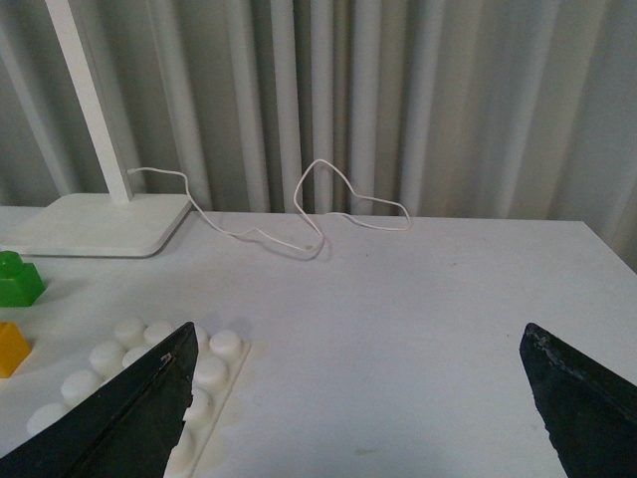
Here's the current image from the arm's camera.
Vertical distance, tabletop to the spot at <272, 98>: 16 centimetres
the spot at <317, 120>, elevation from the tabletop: 14 centimetres
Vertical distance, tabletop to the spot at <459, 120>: 13 centimetres
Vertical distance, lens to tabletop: 28 centimetres
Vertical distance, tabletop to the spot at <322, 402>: 0 centimetres
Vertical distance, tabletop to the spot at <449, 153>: 8 centimetres
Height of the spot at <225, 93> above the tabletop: 16 centimetres
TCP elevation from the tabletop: 20 centimetres
